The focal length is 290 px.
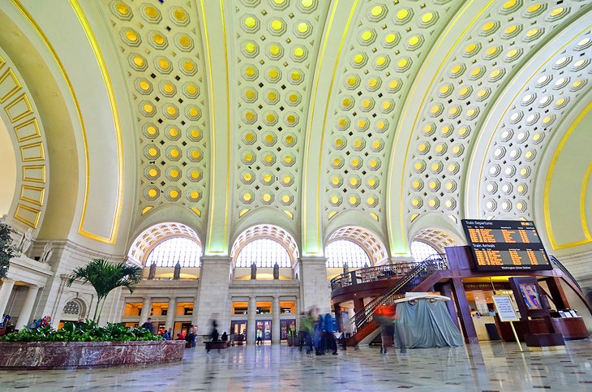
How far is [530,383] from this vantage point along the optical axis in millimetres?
3047

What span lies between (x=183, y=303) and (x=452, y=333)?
17.0 metres

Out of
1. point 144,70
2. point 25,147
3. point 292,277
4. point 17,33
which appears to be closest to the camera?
point 17,33

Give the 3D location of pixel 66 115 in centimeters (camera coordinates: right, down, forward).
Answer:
(-1141, -400, 1449)

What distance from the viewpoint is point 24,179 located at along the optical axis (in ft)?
46.2

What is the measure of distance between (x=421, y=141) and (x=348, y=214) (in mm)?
7590

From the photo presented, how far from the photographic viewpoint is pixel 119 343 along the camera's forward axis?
6668mm

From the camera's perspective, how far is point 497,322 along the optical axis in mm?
12797

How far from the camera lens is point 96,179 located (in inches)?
658

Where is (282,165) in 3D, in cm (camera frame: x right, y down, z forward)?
(-96, -216, 2091)

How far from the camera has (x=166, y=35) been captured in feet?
51.9

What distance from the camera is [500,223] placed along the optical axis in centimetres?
1382

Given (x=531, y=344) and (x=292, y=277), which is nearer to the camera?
(x=531, y=344)

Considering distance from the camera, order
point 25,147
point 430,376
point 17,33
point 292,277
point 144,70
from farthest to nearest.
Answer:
point 292,277 > point 144,70 > point 25,147 > point 17,33 > point 430,376

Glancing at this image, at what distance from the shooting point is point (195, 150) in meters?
19.9

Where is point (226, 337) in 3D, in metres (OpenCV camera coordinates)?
(-3.52, 7.17, 14.78)

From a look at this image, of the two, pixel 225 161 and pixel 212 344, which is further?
pixel 225 161

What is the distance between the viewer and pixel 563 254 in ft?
70.0

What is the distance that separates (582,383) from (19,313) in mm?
19179

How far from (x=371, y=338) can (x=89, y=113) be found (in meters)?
18.0

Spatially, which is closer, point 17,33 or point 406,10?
point 17,33

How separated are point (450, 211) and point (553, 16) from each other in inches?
520

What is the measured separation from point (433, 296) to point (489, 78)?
660 inches
